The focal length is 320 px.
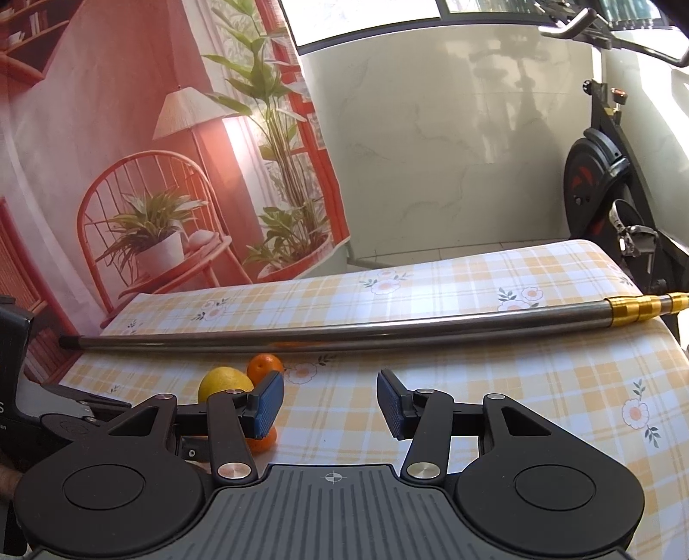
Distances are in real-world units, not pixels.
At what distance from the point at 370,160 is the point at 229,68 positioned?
682 millimetres

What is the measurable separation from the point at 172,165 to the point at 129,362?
1.852 feet

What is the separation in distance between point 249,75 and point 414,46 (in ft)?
2.116

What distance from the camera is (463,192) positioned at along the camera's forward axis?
122.8 cm

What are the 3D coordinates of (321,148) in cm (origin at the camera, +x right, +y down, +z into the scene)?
(-3.3, -56.8, 109.3)

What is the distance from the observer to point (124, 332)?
528mm

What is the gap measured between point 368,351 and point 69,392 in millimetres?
285

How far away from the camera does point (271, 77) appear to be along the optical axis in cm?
86.5

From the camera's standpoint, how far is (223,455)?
63mm

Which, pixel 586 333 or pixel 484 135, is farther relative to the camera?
pixel 484 135

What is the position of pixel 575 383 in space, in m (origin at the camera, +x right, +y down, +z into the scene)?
(0.212, 0.070, 0.212)

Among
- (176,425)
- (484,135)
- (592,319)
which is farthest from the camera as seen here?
(484,135)

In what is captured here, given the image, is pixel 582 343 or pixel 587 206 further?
pixel 587 206

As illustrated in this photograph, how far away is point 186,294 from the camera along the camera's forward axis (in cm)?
59.2

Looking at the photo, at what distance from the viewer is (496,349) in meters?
0.277

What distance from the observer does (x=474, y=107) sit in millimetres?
1010

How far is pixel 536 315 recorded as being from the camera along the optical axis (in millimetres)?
259

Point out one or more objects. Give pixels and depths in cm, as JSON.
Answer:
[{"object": "tablecloth", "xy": [517, 388], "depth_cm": 23.5}]
